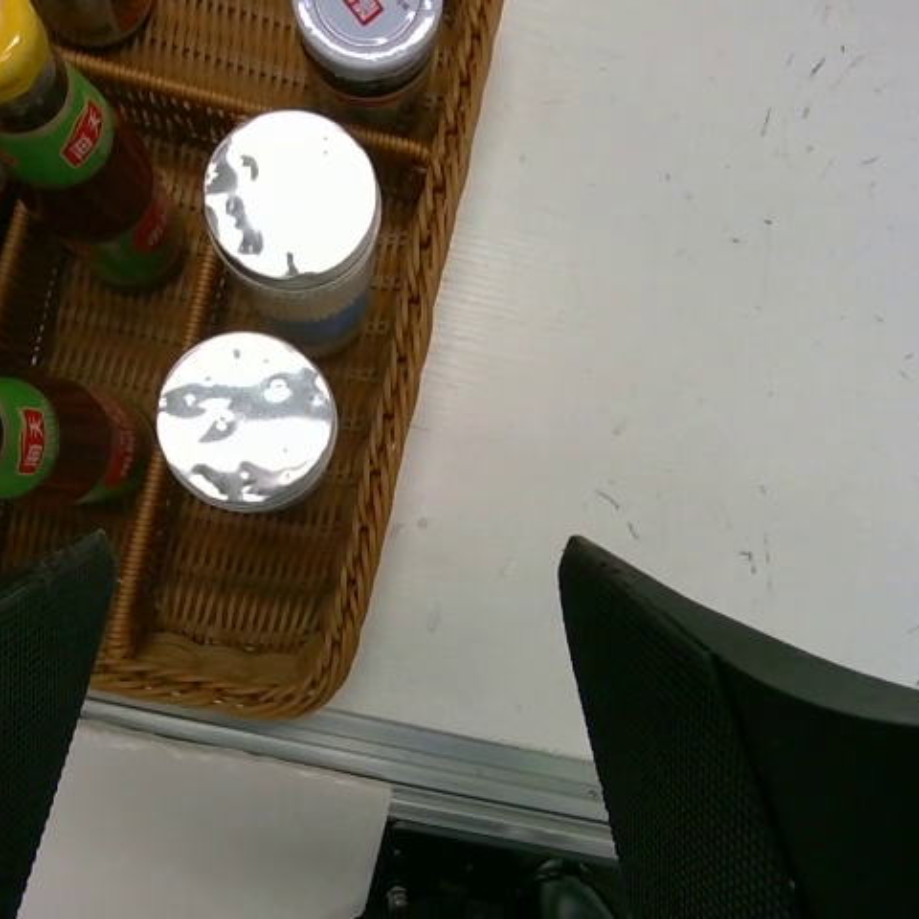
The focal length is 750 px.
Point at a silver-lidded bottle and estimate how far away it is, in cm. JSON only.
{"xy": [291, 186], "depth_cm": 24.1}
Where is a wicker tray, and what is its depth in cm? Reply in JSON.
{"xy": [240, 611], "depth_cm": 38.7}
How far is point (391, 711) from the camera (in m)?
0.40
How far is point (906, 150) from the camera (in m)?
0.42
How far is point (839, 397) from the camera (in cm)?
41.7
